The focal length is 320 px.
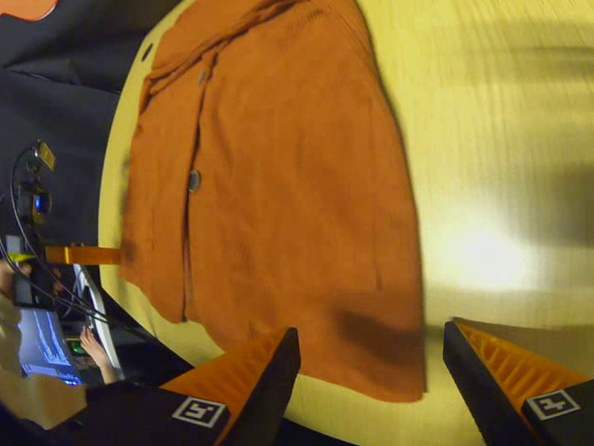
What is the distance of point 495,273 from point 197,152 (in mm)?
275

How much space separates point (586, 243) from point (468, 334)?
0.070 metres

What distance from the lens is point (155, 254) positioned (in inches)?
14.41

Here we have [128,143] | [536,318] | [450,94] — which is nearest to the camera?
[536,318]

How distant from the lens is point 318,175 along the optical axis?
0.182 m

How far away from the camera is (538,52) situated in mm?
98

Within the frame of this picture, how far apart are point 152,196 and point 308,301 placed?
289 mm

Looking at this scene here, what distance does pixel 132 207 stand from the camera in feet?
1.465

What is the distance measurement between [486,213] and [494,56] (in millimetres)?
95

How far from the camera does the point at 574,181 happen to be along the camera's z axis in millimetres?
93

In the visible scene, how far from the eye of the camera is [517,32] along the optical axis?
0.104 metres

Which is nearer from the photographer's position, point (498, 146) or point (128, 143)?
point (498, 146)

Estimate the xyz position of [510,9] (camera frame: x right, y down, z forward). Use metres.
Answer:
(0.111, -0.137, 0.104)

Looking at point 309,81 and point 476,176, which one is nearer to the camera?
point 476,176

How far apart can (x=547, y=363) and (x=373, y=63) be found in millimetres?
200

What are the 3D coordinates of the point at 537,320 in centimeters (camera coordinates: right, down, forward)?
(10.3, 5.4, 10.4)

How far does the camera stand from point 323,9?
0.189 metres

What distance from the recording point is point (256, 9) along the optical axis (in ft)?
0.757

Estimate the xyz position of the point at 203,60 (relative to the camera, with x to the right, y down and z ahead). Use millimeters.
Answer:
(-118, -202, 304)

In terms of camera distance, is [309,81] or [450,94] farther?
[309,81]

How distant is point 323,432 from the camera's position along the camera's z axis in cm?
19.2

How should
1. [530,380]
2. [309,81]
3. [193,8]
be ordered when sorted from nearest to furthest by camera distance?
[530,380], [309,81], [193,8]

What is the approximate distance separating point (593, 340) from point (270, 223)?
0.201m
